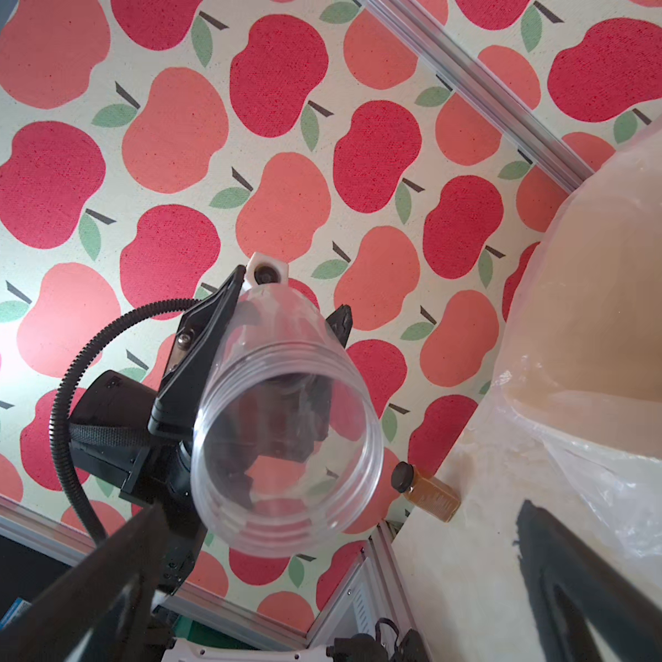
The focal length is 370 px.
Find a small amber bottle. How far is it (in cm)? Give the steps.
Position in the image: (427, 494)
Opposite edges: (392, 472), (456, 510)
Size in the image = √((456 − 392)² + (510 − 472)²) = 74 px
Actual size ≈ 11.8 cm
Depth = focal length × actual size ÷ size in the image = 370 × 11.8 ÷ 74 = 59.0 cm
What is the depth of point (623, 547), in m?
0.181
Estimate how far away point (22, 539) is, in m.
0.633
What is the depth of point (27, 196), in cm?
58.0
